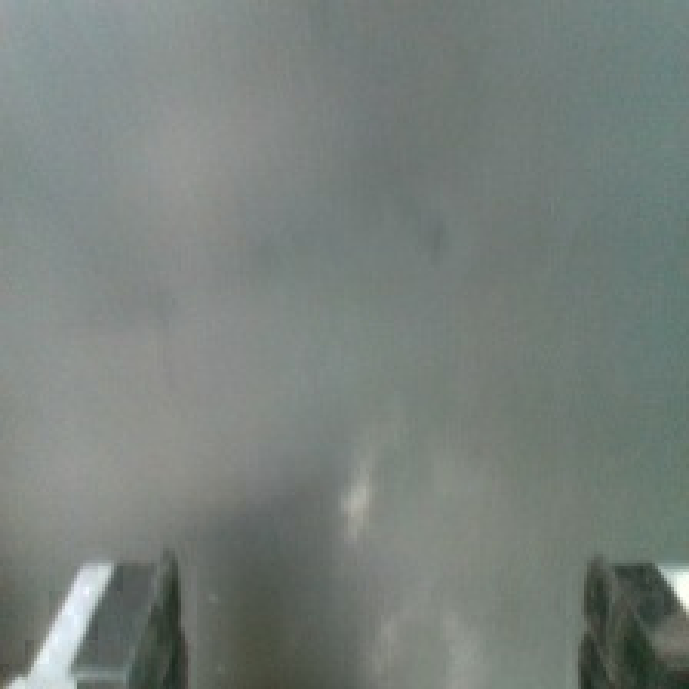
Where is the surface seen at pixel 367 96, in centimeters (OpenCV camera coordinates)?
(0.4, -3.1, 11.1)

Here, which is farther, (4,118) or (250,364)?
(250,364)

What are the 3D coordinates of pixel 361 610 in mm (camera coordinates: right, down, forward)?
(3, 43, 135)

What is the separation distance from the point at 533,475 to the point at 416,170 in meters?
0.065

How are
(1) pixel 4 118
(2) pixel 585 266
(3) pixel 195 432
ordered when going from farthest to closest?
(2) pixel 585 266 > (3) pixel 195 432 > (1) pixel 4 118

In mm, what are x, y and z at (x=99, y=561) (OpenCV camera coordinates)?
(-58, 29, 113)

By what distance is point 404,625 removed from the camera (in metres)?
0.140

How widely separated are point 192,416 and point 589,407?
0.113 meters

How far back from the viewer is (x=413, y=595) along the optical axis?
139 millimetres

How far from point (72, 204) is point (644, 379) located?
157 millimetres

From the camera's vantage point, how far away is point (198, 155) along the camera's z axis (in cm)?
10.3

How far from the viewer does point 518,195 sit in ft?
0.415

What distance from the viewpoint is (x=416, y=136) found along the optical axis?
0.381ft

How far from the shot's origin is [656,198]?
139 mm

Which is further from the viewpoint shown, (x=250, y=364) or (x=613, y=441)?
(x=613, y=441)

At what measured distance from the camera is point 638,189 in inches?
5.39

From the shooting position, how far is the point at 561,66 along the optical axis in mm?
123

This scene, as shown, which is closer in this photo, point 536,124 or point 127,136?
point 127,136

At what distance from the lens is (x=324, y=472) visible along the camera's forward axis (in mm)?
125

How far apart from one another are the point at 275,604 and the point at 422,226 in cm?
6.7

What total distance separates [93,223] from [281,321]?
0.041m

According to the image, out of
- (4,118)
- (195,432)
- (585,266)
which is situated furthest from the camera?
(585,266)

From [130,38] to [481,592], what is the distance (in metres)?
0.123
